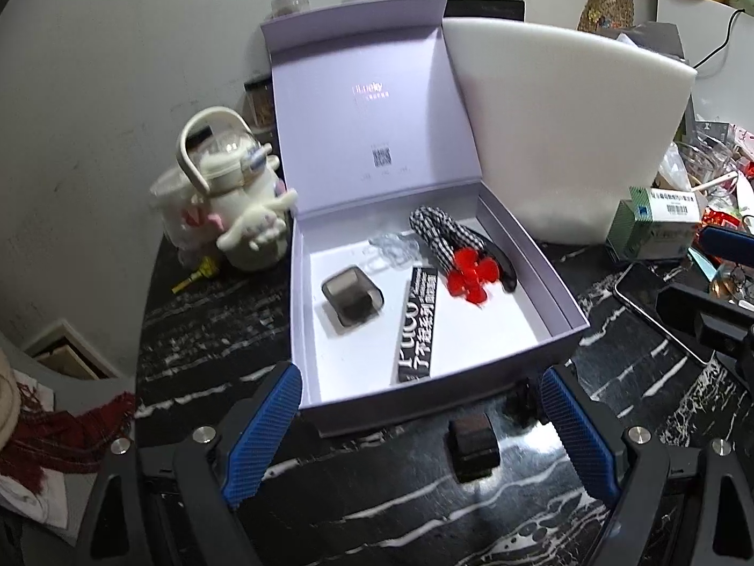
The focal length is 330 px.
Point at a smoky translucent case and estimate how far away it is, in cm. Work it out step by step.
Location: (352, 299)
Edge pixels: (340, 272), (367, 319)
Apparent size = √((367 − 340)² + (319 − 272)²) = 54 px
Actual size ≈ 5.1 cm
Distance = focal length × actual size ÷ apparent size = 330 × 5.1 ÷ 54 = 31.2 cm
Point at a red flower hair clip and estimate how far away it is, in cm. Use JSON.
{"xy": [471, 279], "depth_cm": 31.3}
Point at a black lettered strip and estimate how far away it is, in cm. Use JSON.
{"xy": [418, 328], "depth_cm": 27.9}
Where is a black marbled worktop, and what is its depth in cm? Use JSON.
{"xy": [367, 529], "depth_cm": 18.3}
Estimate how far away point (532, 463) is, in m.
0.211
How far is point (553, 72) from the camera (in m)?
0.252
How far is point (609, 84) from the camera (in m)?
0.232
